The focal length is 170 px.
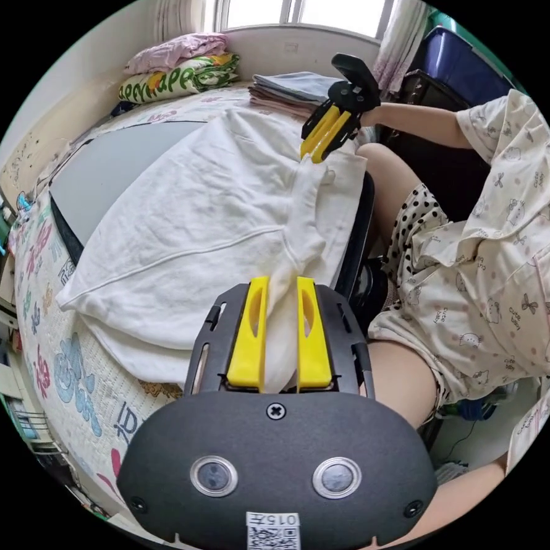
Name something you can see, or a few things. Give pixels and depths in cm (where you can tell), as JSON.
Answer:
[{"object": "white long sleeve", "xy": [217, 207], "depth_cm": 37.1}, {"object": "grey board", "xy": [105, 164]}]

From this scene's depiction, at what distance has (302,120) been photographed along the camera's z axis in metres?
0.677

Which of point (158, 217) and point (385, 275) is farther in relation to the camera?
point (385, 275)

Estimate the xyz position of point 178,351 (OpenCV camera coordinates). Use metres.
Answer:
(-0.170, 0.133, 0.259)

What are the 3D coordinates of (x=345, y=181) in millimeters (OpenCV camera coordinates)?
(208, -276, 445)

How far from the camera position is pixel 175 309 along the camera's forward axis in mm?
285

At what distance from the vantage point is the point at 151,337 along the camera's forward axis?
10.25 inches

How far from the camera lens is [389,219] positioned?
64.5 cm

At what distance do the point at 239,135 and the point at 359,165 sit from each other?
0.441m

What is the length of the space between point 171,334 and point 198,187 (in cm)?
35.3

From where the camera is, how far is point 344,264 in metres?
0.352

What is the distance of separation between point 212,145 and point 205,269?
456mm

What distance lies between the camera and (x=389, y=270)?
0.660 metres

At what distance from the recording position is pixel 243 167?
0.431 m

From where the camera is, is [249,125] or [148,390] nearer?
[148,390]

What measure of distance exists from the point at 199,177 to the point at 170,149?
10.27 inches

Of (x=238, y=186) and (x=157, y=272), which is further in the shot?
(x=238, y=186)

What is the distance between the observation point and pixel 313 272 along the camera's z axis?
332mm
